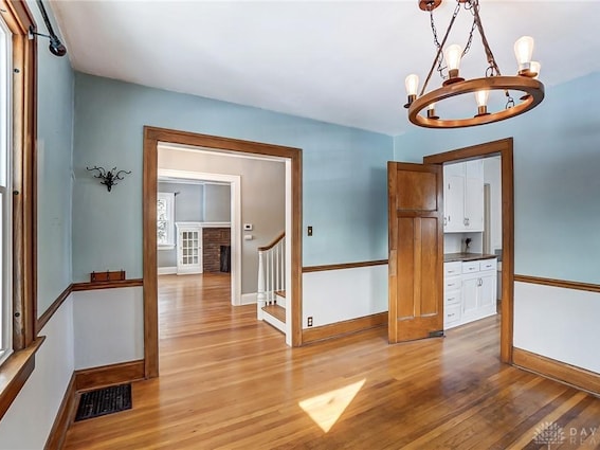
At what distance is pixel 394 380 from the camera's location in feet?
8.35

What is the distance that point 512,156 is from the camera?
284 centimetres

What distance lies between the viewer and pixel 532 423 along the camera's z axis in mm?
1964

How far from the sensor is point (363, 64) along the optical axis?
227 centimetres

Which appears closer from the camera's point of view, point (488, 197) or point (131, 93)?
point (131, 93)

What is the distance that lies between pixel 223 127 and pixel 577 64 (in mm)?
2864

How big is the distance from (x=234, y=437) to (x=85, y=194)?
2.06 metres

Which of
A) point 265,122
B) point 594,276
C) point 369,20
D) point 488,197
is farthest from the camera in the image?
point 488,197

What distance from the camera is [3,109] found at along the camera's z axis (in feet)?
3.89

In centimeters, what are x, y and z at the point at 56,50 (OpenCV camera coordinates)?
(-109, -78, 145)

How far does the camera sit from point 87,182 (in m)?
2.50

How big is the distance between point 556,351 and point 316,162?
9.17 ft

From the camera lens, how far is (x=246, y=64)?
2289 millimetres

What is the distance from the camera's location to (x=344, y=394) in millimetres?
2350

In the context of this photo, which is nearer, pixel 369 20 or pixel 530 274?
pixel 369 20

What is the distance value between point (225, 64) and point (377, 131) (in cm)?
221

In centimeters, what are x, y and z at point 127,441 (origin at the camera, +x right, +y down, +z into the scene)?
(-101, 127, 189)

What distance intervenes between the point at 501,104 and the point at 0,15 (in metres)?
3.55

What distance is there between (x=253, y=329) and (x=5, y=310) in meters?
2.91

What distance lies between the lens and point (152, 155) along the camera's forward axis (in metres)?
2.68

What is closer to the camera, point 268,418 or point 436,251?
point 268,418

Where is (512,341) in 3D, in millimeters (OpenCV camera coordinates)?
(1967, 1073, 2819)

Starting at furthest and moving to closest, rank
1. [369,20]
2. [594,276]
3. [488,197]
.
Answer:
[488,197], [594,276], [369,20]
